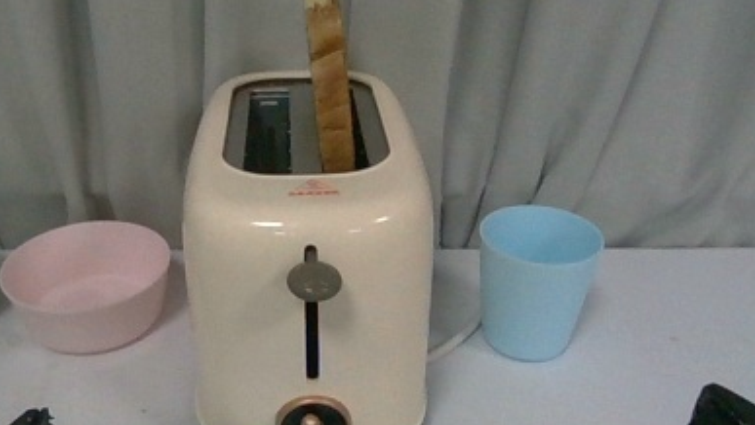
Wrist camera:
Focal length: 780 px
[request] real length of the light blue cup, in centimetres? Roughly is fine.
[reply] 10 cm
[request] How broad is the light blue cup, in centimetres? Roughly is fine.
[reply] 7 cm
[request] Seen from the camera, which is farther off, the toaster or the light blue cup?
[reply] the light blue cup
